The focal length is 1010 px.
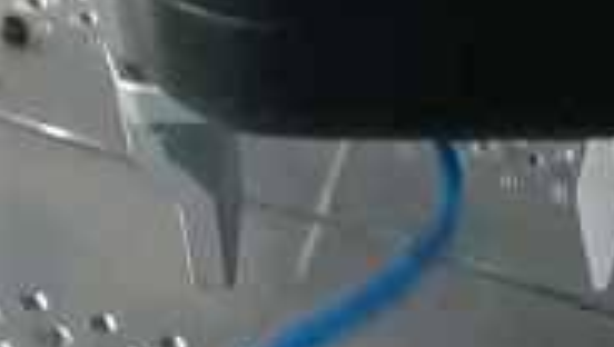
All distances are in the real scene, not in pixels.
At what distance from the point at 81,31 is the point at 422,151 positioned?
13.4cm

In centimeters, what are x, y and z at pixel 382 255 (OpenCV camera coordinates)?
(2.4, 2.6, 32.5)

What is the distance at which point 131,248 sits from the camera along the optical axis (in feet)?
0.994

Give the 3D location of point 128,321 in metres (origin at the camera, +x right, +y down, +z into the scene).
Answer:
(-0.049, 0.041, 0.281)

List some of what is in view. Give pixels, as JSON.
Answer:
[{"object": "blue cable", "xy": [322, 328]}]

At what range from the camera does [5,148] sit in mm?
324

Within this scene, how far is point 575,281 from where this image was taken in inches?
13.25

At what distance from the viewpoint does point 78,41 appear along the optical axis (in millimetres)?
376

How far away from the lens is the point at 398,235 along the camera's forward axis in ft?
1.096

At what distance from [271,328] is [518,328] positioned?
0.260 feet

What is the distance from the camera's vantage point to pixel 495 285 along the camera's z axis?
0.327m

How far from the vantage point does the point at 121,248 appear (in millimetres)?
302

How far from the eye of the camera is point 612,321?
32.5 centimetres
